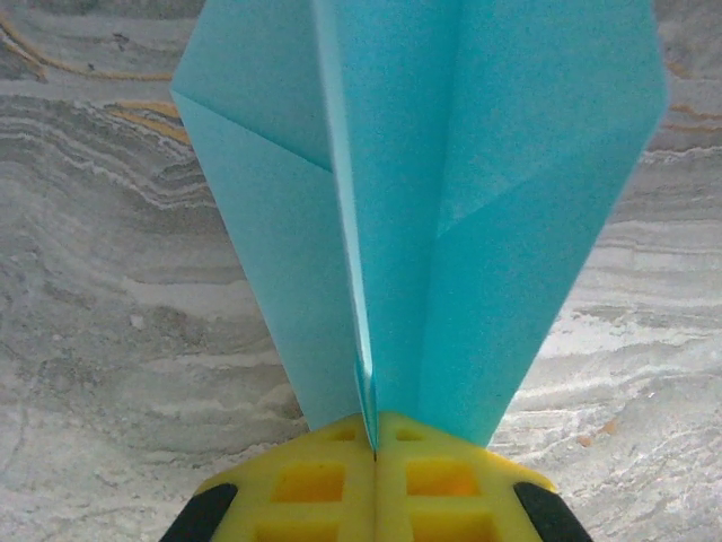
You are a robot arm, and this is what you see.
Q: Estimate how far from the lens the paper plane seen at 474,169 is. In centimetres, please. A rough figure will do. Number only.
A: 9
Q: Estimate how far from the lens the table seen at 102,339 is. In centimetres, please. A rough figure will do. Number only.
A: 9
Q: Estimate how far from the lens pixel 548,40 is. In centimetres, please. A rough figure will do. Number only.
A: 9
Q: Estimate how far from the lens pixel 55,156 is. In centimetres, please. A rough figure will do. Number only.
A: 8
